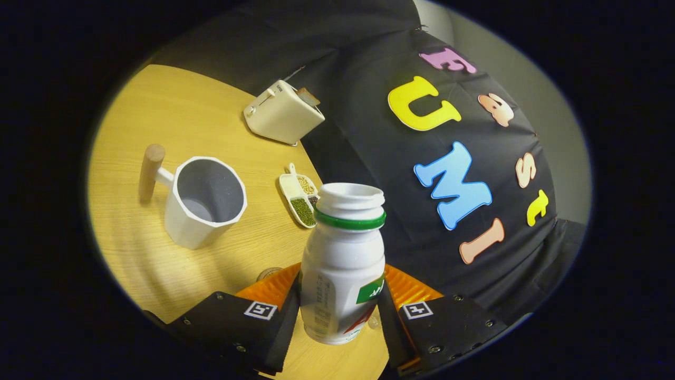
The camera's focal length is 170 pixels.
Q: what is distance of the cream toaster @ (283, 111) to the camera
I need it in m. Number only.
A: 0.352
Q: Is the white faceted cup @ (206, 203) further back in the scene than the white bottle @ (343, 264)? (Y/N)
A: Y
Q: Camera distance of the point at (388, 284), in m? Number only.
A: 0.099
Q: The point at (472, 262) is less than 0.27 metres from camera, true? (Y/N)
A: N
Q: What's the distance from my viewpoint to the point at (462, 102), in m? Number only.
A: 0.513
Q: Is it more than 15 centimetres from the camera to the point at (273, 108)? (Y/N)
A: Y
